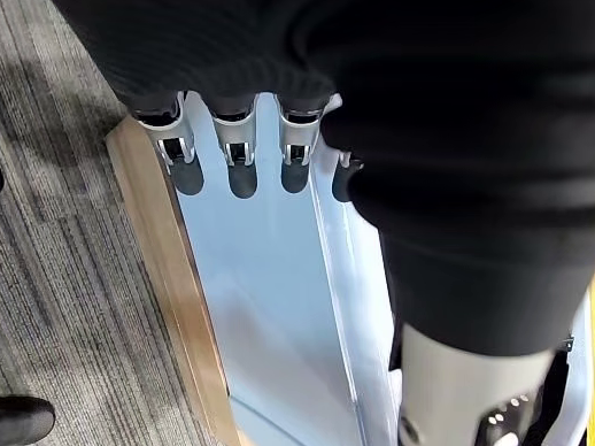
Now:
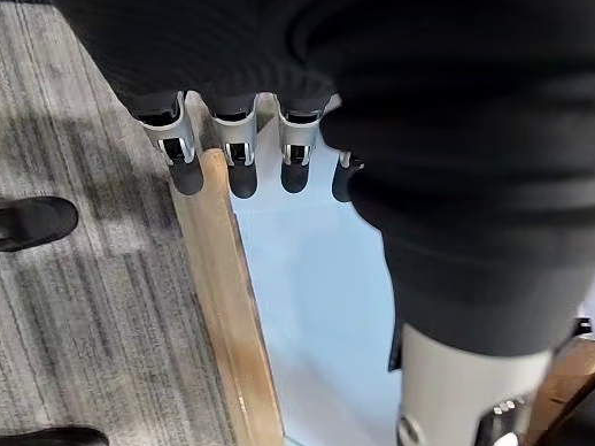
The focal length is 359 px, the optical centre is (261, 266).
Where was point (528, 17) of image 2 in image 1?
on the gripper
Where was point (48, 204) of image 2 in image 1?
out of view
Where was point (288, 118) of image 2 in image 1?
on the gripper
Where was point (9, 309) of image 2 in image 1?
out of view
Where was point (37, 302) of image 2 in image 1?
out of view
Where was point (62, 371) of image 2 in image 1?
out of view
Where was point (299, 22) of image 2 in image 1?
on the gripper
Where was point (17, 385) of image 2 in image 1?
out of view
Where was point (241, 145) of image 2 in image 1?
on the gripper
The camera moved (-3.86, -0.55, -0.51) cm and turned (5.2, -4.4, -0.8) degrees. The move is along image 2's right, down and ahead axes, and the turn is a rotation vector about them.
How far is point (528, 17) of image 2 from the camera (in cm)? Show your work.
Match in image 1: it moves with the camera, so can't triangulate
Estimated depth ≈ 4.0 cm
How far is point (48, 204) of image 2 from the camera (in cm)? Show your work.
Match in image 1: out of view, so can't triangulate
Estimated depth ≈ 48.2 cm
